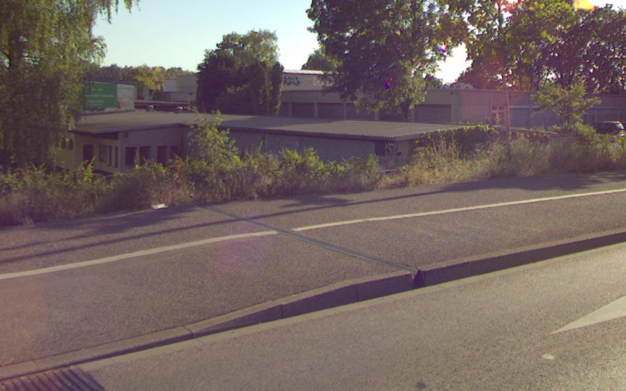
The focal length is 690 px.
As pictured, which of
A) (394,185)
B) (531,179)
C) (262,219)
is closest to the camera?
(262,219)

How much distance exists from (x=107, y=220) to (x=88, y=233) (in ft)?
1.95

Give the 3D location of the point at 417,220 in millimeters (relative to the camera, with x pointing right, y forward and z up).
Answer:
(1250, 8360, -282)

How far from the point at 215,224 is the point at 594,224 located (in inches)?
180

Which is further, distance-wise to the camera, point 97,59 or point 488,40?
point 97,59

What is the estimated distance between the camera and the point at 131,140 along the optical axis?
4141 cm

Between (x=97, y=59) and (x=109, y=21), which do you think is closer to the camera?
(x=109, y=21)

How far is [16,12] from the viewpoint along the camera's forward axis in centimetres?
2977

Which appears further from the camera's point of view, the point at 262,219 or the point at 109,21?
the point at 109,21

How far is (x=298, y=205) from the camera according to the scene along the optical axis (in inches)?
358

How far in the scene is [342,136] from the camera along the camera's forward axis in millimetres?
30837

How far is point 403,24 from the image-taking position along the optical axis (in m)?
44.3

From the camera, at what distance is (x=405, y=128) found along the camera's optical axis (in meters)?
30.3

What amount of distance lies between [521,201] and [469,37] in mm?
6696

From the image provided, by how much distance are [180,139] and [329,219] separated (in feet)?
119

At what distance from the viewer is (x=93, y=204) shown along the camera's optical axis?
358 inches

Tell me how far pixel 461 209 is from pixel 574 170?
6291mm

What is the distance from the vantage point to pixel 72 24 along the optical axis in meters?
33.5

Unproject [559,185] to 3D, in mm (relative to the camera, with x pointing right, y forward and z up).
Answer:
(4260, 11952, 164)

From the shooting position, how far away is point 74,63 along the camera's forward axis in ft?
121

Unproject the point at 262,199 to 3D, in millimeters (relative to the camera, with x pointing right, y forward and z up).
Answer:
(-694, 9537, -46)

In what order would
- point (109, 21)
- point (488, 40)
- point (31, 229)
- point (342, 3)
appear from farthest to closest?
point (342, 3)
point (109, 21)
point (488, 40)
point (31, 229)

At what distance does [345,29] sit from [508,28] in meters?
29.2
